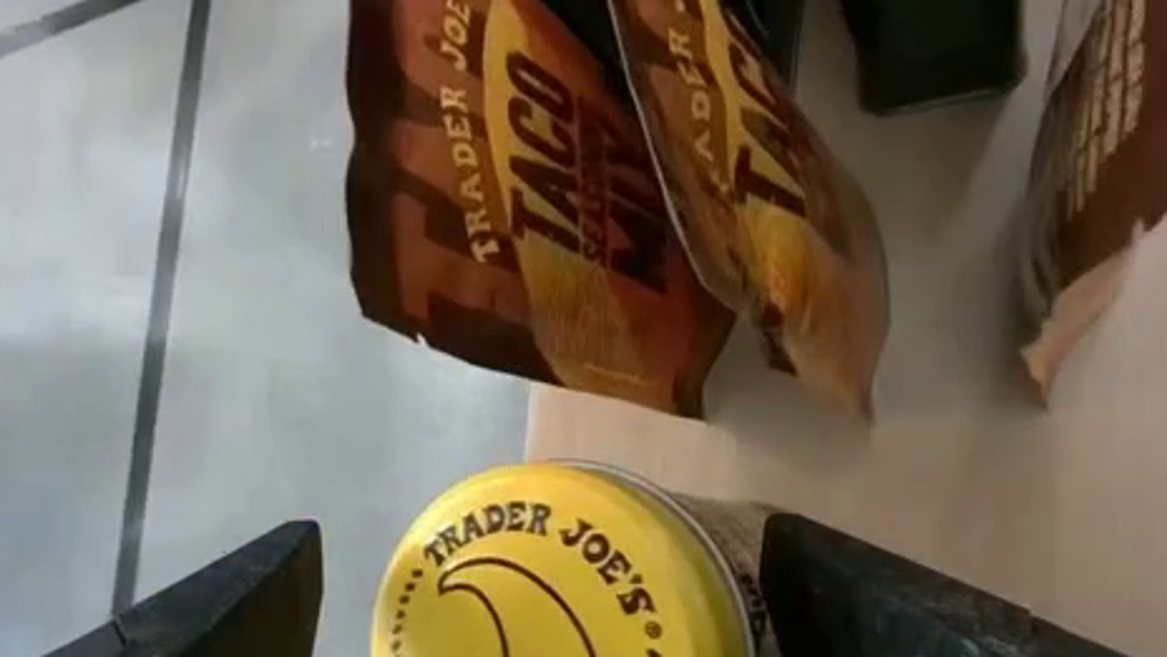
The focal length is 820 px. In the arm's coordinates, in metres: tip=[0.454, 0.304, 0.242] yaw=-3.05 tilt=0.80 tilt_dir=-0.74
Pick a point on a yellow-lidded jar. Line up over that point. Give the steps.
Yellow-lidded jar: at (557, 655)
Going straight down, the gripper lands at: (547, 551)
Gap right in the image ≈ 0.009 m
Gap up in the image ≈ -0.012 m
Image right, in the arm's axes = (cos(yaw), sin(yaw)) = (cos(-3.05), sin(-3.05)) = (-0.996, -0.091)
Image up, in the arm's axes = (-sin(yaw), cos(yaw)) = (0.091, -0.996)
Move = gap right × image right + gap up × image up = 0.009 × (-0.996, -0.091) + (-0.012) × (0.091, -0.996) = (-0.010, 0.011) m
Target = tip + move = (0.454, 0.304) + (-0.010, 0.011) = (0.444, 0.315) m
Length of the move = √((-0.010)² + 0.011²) = 0.015 m
Lined up before moving (within 0.02 m)? 0.015 < 0.02, so yes
